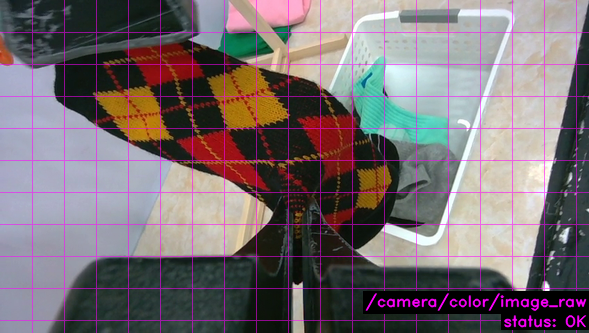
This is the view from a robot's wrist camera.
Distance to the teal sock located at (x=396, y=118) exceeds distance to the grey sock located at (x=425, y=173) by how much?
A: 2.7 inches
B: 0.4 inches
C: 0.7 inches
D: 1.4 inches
A
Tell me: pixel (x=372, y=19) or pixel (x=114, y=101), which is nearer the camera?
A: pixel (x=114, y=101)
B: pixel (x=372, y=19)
A
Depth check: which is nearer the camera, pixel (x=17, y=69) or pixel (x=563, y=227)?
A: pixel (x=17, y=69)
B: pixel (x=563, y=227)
B
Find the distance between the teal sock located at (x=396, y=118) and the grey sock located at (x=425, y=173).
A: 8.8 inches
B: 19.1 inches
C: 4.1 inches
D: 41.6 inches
C
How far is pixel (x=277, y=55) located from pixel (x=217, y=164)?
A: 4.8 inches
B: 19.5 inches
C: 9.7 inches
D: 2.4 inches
B
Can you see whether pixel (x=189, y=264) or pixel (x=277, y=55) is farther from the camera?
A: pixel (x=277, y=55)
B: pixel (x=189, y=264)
A
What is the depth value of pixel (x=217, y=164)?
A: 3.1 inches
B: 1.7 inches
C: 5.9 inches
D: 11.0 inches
C
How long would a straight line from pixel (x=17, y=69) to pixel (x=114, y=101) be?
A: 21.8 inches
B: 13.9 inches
A
